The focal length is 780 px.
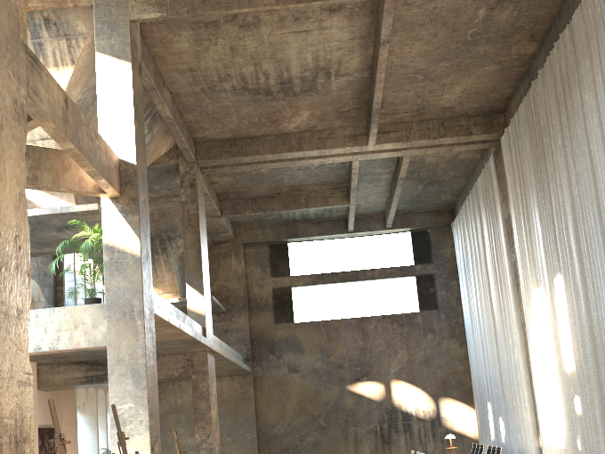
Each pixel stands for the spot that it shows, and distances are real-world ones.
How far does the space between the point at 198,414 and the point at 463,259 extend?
11906mm

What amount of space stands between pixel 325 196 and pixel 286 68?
919 cm

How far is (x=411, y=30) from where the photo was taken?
16.0 m

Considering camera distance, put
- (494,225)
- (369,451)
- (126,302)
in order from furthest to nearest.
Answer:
(369,451), (494,225), (126,302)

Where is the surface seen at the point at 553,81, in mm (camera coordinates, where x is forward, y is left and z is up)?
(15747, -4988, 2871)

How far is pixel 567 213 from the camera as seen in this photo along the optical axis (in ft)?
51.0

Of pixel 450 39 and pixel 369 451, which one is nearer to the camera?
pixel 450 39

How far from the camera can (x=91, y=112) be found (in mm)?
15961

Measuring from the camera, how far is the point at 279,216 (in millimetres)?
28627

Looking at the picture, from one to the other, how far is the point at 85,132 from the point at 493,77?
10.6 m

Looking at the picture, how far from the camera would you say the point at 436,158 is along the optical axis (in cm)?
2371

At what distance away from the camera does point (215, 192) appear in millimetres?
25122

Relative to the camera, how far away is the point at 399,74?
1789 centimetres

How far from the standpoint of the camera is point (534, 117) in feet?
56.9

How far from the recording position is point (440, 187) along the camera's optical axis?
26713mm

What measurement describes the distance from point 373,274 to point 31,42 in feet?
57.5

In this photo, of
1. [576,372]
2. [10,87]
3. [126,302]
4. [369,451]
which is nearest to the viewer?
[10,87]

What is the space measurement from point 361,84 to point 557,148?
4743 mm

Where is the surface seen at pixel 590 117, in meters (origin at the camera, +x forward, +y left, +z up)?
(13.90, -5.06, 1.92)

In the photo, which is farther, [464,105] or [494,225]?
[494,225]

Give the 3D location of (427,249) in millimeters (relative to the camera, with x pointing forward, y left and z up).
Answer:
(29503, -4720, -867)

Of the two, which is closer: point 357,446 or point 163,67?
point 163,67

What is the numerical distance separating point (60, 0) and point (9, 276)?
946cm
